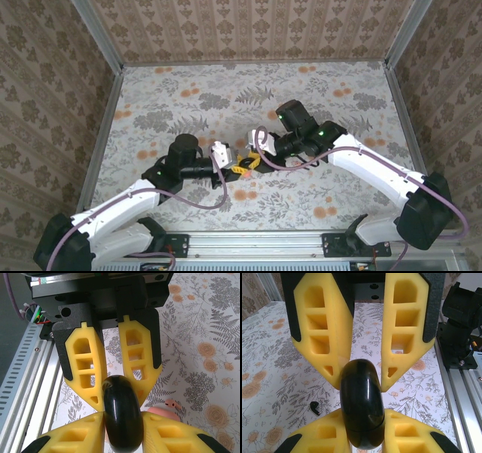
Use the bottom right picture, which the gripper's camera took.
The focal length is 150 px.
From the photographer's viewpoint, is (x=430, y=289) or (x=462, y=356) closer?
(x=430, y=289)

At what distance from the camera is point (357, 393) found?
65mm

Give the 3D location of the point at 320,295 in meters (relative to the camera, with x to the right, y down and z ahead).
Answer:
(-0.023, -0.036, 0.076)

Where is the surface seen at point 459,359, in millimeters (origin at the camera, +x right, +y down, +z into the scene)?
(235, -8, 351)

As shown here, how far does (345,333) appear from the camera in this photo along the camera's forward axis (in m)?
0.095

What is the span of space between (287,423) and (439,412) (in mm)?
289

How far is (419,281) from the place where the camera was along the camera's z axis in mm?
64

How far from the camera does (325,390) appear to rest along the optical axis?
12.72 inches

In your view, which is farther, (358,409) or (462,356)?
(462,356)

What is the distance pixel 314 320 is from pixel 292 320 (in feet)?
0.035

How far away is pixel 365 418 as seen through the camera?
6.2 cm

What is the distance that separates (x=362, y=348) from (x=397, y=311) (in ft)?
1.141

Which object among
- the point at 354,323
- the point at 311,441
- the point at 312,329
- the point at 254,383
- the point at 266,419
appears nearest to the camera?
the point at 311,441

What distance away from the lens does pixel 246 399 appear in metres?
0.318

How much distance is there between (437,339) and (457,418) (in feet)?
0.786

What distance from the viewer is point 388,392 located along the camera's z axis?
311mm

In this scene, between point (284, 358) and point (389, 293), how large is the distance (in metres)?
0.411

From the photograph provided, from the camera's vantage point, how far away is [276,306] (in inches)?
25.91

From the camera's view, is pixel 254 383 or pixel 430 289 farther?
pixel 254 383

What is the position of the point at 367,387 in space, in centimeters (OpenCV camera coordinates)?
(0.2, 1.1, 6.6)

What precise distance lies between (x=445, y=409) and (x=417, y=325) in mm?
269

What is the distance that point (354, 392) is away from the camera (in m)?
0.065

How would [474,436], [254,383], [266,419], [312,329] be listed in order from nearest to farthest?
[312,329], [474,436], [266,419], [254,383]
